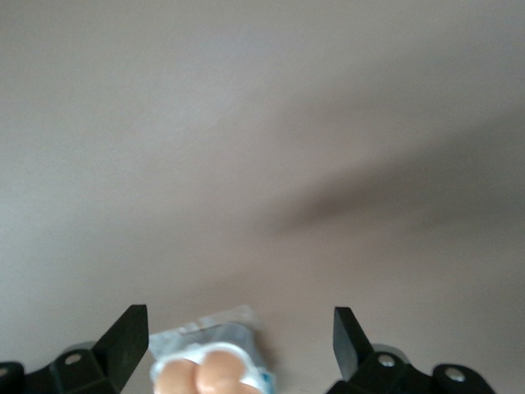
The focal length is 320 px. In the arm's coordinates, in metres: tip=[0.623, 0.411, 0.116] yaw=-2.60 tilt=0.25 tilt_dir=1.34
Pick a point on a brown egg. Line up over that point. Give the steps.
Brown egg: pixel (175, 379)
Spot straight below the gripper: (274, 224)
Error right in the picture ≈ -0.089 m
Error up in the picture ≈ -0.144 m
Picture right, in the arm's axes = (cos(yaw), sin(yaw)) = (cos(-2.60), sin(-2.60)) = (-0.857, -0.516)
Picture up, in the arm's axes = (-sin(yaw), cos(yaw)) = (0.516, -0.857)
Move = error right × picture right + error up × picture up = -0.089 × (-0.857, -0.516) + (-0.144) × (0.516, -0.857) = (0.002, 0.169) m
Goal = tip + move = (0.623, 0.411) + (0.002, 0.169) = (0.625, 0.580) m
Length of the move = √(0.002² + 0.169²) = 0.169 m
Lined up already (within 0.02 m)? 0.169 ≥ 0.02, so no
